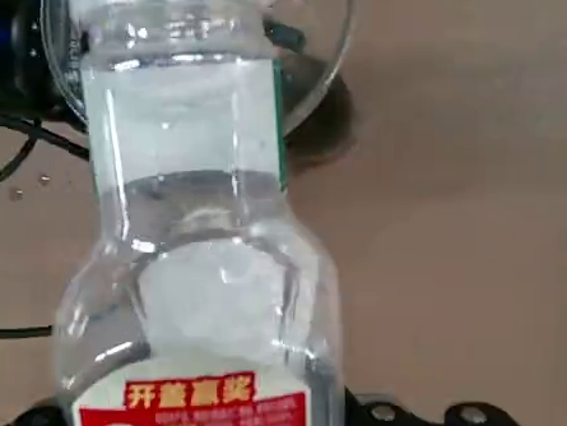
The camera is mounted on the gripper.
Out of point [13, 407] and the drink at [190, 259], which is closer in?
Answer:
The closer one is the drink at [190, 259].
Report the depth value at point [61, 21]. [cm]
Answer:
I'd estimate 18.5 cm.
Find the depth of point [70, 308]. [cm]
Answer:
I'd estimate 11.0 cm.
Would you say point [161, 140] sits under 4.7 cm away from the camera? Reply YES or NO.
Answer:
NO
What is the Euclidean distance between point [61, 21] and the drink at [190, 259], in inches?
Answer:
Approximately 5.3 in.
